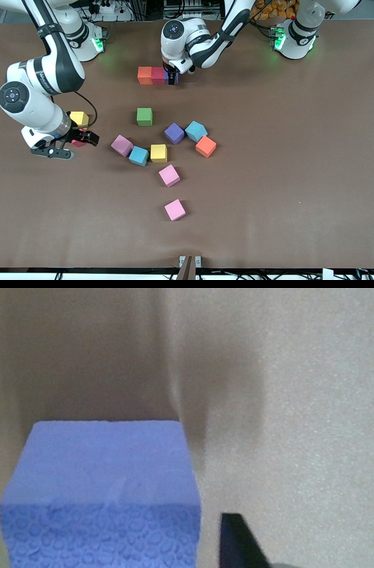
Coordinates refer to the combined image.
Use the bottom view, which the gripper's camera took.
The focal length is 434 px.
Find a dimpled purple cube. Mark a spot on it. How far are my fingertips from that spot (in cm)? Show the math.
Where the fingertips would meet: at (95, 535), depth ≈ 16.4 cm
Dimpled purple cube: at (101, 546), depth ≈ 12.0 cm
Forward = object depth − fingertip depth = 12.0 − 16.4 = -4.4 cm
Right of the fingertips ≈ 0.4 cm
Down from the fingertips ≈ -1.4 cm
Distance = √(forward² + right² + down²) = √((-4.4)² + 0.4² + (-1.4)²) = 4.6 cm
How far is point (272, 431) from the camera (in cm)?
16.9
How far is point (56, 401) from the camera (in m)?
0.182
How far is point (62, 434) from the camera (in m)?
0.162
